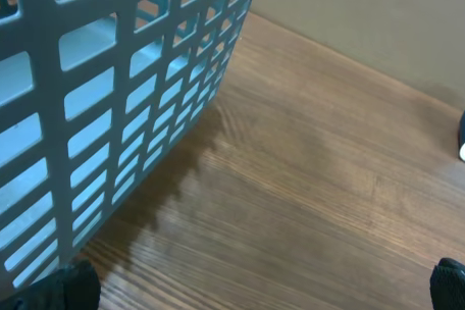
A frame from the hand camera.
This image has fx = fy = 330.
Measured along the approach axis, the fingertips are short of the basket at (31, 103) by 1.0 inches.
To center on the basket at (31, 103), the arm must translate left.
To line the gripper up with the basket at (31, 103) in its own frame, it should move 2.8 inches left and 1.7 inches up.
